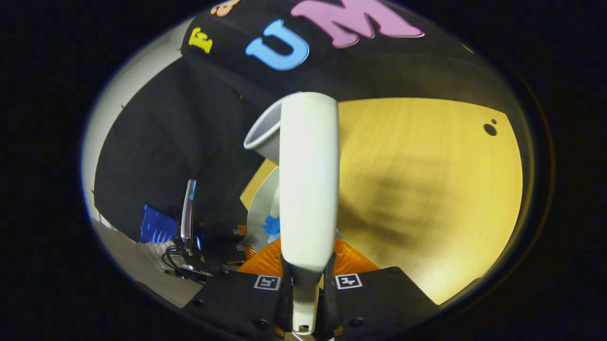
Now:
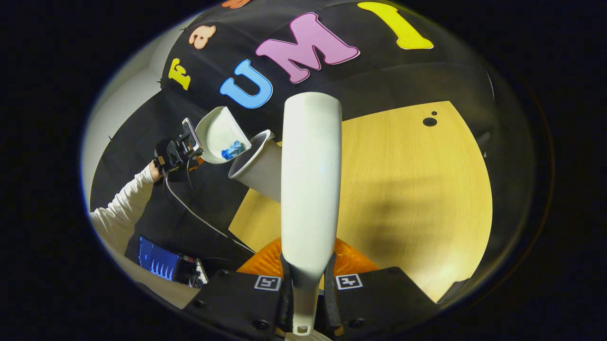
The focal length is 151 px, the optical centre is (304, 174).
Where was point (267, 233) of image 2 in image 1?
hidden
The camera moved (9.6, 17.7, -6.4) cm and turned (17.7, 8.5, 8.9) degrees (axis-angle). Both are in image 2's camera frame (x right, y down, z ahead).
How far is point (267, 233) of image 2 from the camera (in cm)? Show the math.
Same point in image 1: hidden, so can't triangulate
Depth ≈ 54.6 cm
